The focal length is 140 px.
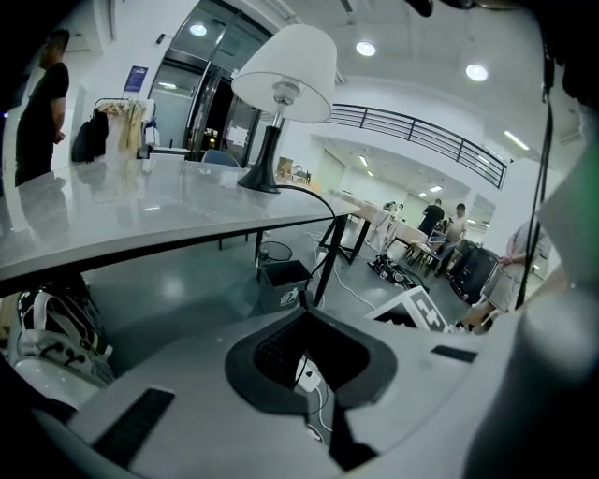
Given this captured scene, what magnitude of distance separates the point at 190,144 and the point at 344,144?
4.447 meters

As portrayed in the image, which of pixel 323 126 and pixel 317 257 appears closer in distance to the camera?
pixel 317 257

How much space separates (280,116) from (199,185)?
0.212m

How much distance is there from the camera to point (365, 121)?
338.9 centimetres

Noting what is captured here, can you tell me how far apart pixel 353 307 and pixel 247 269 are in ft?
2.959

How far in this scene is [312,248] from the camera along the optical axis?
1.751 m

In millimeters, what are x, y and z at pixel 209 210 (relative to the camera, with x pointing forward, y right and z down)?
(129, -95, -29)

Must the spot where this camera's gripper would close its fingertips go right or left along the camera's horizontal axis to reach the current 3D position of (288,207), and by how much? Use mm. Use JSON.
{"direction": "left", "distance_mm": 29}

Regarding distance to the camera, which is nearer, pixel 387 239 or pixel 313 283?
pixel 313 283

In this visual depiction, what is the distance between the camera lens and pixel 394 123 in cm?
297.6

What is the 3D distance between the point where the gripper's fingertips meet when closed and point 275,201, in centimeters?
17.3

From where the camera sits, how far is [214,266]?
0.974 m

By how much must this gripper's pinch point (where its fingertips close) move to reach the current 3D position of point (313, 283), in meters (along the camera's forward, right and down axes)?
(1.048, 0.087, 0.331)

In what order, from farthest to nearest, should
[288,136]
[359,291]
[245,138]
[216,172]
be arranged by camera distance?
[288,136], [245,138], [359,291], [216,172]

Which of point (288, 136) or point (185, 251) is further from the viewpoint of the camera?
point (288, 136)

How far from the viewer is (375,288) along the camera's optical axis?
1.361 m

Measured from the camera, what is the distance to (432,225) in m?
2.874

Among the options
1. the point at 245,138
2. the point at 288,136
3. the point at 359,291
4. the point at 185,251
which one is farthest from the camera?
the point at 288,136

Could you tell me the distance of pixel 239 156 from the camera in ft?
10.392

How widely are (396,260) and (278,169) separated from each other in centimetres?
376.6

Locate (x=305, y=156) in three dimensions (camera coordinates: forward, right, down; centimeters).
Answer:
(460.1, 13.2, -289.6)

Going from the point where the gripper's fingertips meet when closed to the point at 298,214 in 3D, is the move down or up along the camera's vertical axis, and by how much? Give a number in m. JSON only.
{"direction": "up", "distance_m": 0.087}

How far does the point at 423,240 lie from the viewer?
7.072ft

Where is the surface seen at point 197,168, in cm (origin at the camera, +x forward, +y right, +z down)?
(34.2, -31.4, -20.9)

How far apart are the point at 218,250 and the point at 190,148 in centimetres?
243.6

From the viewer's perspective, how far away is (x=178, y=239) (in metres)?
0.086

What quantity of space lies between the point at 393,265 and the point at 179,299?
7.295 ft
